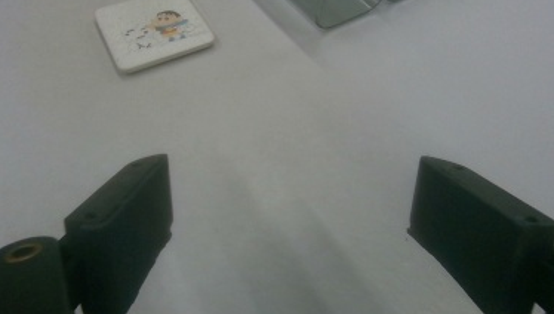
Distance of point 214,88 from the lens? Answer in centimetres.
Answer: Somewhere near 17.8 centimetres.
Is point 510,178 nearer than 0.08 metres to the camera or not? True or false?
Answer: False.
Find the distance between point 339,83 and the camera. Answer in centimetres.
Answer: Close to 18.9 centimetres.
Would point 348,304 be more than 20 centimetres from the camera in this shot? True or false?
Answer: False.
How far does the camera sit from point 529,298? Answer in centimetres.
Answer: That's 6.8 centimetres.
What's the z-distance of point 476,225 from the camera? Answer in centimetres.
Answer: It's about 7.4 centimetres away.
